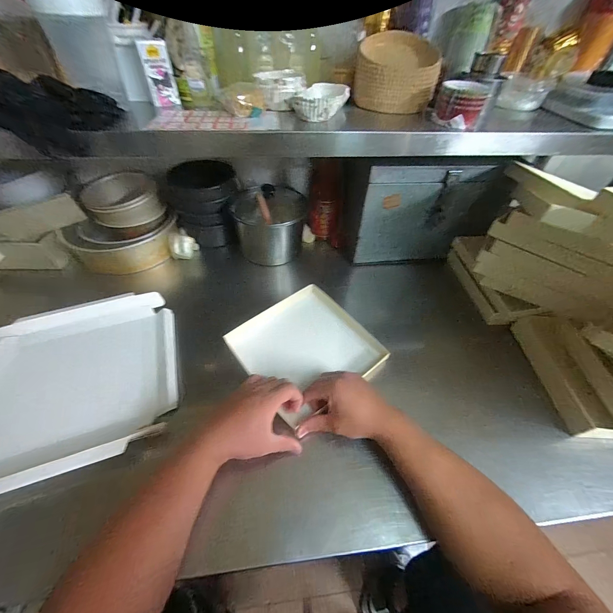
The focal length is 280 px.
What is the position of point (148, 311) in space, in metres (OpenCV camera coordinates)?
(-0.327, 0.011, 0.571)

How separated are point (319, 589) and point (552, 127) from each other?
1.374 metres

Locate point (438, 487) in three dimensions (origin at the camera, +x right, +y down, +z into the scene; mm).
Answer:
(166, 227, 346)

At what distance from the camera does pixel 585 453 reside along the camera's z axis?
438 millimetres

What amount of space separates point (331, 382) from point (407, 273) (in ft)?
1.361

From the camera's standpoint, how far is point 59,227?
24.85 inches

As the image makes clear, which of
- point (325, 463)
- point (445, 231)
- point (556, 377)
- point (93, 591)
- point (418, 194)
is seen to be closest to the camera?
point (93, 591)

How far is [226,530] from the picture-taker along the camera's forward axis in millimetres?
376

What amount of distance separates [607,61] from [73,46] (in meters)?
1.045

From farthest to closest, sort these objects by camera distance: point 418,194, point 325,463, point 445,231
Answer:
1. point 445,231
2. point 418,194
3. point 325,463

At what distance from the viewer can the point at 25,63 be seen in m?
0.491

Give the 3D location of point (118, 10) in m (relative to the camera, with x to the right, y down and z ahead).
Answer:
(-0.303, -0.476, 0.443)

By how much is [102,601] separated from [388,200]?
71.1cm

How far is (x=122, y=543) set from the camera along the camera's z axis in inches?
11.72

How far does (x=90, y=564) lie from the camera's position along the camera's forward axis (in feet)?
0.927

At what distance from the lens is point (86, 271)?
0.701 meters

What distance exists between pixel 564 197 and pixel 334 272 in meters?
0.494

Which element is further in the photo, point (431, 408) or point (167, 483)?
point (431, 408)

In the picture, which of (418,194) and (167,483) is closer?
(167,483)

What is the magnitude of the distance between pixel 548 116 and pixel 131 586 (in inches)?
40.05

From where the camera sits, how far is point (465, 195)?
59.6 cm

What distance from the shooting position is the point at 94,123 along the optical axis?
46.0 centimetres

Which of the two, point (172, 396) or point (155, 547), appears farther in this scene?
point (172, 396)
